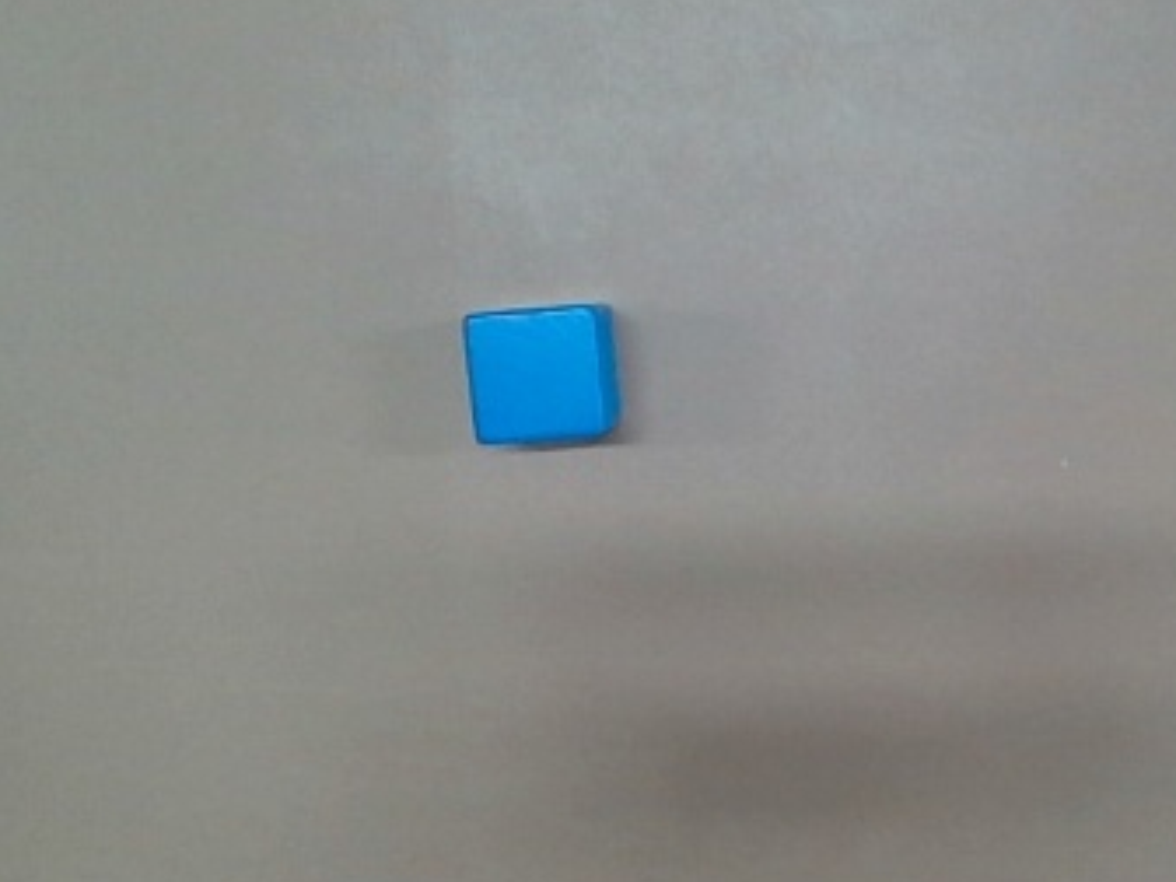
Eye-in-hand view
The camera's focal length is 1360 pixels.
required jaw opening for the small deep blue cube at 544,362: 0.05 m.
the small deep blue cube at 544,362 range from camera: 0.51 m.
